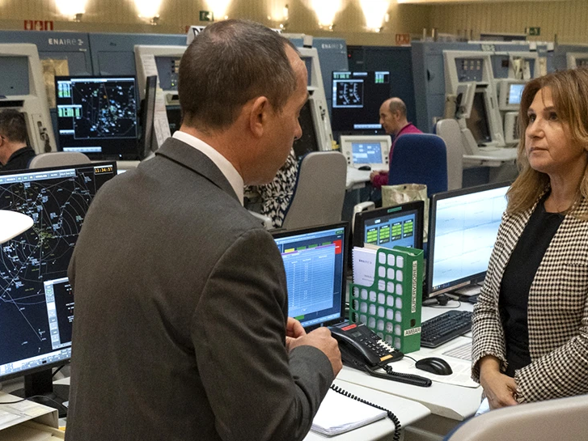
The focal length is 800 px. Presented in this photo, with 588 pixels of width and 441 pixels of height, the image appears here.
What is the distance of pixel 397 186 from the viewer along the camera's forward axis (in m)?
3.25

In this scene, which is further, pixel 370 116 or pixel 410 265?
pixel 370 116

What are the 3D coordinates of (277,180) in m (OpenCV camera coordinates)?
(-0.10, -0.24, 4.87)

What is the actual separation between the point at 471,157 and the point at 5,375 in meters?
6.86

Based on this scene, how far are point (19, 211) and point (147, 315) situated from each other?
3.00ft

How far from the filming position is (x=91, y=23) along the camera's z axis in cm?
1143

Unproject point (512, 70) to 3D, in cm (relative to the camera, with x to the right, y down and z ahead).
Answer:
(261, -180, 993)

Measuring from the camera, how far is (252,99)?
1.18m

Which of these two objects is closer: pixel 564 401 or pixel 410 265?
pixel 564 401

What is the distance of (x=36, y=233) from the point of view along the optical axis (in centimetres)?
190

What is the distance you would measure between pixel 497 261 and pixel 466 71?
24.2ft

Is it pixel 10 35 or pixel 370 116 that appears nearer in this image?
pixel 10 35

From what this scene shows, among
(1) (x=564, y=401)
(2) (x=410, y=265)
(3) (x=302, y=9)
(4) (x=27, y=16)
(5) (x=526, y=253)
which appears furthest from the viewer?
(3) (x=302, y=9)

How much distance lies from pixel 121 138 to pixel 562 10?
13.5 meters

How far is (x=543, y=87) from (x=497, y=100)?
7.36m

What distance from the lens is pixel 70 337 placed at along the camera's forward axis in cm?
197

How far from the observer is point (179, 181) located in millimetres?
1160

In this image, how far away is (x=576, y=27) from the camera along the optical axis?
666 inches

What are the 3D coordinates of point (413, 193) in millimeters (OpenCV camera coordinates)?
(458, -103, 3145)

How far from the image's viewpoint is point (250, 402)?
110 centimetres

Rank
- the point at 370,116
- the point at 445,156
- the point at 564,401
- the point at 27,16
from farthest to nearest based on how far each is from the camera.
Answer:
the point at 27,16
the point at 370,116
the point at 445,156
the point at 564,401

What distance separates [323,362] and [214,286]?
1.09 ft

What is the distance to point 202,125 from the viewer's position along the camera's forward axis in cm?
120
